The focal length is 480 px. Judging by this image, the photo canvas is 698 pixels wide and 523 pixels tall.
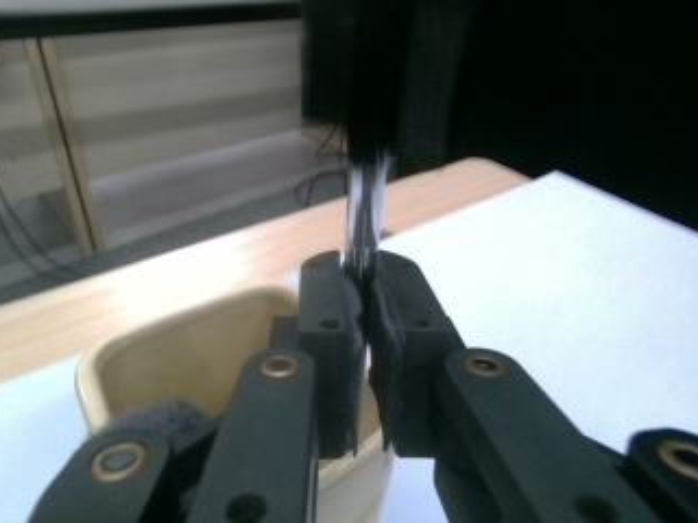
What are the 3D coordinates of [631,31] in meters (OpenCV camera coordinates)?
(0.499, -0.409, 0.879)

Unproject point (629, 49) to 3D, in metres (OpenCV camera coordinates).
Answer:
(0.502, -0.384, 0.891)

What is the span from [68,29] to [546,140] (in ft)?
3.173

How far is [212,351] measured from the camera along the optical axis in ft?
0.584

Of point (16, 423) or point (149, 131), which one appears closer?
point (16, 423)

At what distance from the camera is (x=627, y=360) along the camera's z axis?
1.051ft

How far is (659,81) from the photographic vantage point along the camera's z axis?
0.864 metres

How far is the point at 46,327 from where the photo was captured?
12.25 inches

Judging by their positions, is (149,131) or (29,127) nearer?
(29,127)

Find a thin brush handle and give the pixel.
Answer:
(365, 205)

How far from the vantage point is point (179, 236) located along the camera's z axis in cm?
152.8

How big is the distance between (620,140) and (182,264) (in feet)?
2.936

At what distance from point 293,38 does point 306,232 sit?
1.272 meters

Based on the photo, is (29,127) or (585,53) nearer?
(585,53)

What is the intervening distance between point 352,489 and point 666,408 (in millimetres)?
249

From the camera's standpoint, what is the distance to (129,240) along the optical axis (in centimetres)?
147.9

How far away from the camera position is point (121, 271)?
1.210 feet

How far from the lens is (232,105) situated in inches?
57.96
